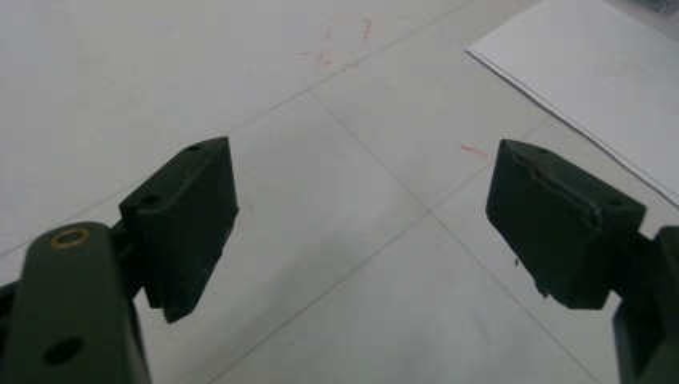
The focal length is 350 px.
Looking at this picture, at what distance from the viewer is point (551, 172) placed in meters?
0.081

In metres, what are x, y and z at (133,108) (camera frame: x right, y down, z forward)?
(-0.107, -0.044, 0.179)

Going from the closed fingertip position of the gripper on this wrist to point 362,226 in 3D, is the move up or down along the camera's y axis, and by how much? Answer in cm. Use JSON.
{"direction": "down", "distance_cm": 1.9}

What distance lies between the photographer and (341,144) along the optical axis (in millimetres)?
170

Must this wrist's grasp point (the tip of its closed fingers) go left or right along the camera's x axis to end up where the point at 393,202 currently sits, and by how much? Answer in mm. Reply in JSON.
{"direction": "right", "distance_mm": 19}

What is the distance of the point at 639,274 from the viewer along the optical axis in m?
0.065

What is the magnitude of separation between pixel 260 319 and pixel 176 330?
0.101 ft

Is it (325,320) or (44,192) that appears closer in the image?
(325,320)

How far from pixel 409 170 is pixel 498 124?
5.6 centimetres

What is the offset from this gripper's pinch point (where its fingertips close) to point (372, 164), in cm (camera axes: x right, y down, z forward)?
(1.1, -0.9, 5.8)

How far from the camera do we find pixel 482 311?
0.438 feet

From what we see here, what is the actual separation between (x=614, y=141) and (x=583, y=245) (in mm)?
138

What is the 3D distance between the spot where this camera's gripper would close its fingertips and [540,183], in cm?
5.0

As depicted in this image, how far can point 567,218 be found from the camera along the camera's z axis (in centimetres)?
7.4

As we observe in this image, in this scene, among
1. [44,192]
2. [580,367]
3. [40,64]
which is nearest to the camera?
[580,367]

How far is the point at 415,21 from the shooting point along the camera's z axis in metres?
0.215

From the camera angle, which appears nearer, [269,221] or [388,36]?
[269,221]

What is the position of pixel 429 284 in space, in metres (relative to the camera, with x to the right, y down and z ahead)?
(0.036, 0.037, 0.138)

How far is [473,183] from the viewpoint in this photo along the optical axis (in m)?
0.161

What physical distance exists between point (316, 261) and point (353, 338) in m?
0.033

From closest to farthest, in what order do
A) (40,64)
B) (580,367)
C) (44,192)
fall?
(580,367) → (44,192) → (40,64)

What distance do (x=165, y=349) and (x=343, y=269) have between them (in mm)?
71

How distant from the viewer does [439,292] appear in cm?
13.7

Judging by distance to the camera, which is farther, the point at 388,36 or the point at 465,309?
the point at 388,36

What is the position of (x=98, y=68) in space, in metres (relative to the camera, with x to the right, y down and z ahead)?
(-0.135, -0.070, 0.193)

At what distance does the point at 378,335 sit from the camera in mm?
129

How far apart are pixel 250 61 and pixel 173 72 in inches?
1.67
